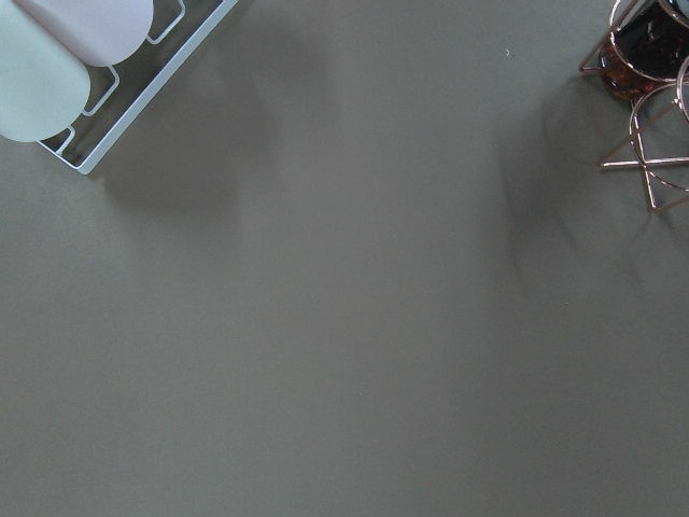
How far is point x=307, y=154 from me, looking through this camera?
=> About 43.4 centimeters from the camera.
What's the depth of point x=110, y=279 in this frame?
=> 41.6 centimeters.
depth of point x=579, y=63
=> Close to 44.5 centimeters.
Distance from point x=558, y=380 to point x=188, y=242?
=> I get 32.0 centimeters.
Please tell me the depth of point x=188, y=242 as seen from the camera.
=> Around 42.1 centimeters.
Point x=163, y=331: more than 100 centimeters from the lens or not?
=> no
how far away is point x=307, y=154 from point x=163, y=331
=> Roughly 19.0 centimeters.
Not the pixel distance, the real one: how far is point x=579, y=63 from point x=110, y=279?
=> My estimate is 44.8 centimeters.
